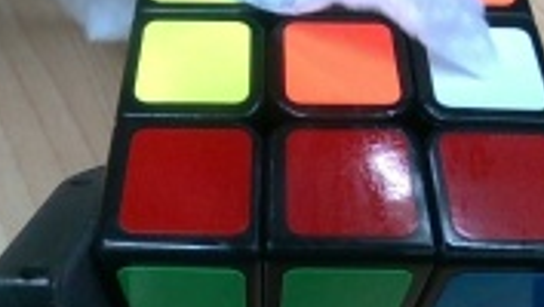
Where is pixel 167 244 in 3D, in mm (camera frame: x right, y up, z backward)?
(-10, -9, -64)

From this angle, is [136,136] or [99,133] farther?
[99,133]

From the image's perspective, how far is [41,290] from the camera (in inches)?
2.44

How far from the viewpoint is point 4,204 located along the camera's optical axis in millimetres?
148

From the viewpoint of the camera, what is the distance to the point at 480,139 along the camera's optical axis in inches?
2.83

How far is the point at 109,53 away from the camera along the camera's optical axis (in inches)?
6.97

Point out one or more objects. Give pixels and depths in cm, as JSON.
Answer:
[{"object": "puzzle cube", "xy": [339, 231], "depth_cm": 6.5}]

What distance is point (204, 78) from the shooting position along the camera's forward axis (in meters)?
0.075

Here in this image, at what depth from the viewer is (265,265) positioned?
0.215 ft

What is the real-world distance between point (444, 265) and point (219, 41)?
36 millimetres

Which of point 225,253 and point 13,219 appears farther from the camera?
point 13,219

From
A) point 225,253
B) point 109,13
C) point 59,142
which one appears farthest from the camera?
point 59,142

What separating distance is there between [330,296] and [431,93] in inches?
0.99

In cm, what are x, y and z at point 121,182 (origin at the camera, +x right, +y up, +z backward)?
(-1.5, -0.3, -6.8)

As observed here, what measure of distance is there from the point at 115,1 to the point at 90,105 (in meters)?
0.047

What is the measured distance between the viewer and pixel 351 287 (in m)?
0.069

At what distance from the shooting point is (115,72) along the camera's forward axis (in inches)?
6.85

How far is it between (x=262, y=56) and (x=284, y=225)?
0.074 ft
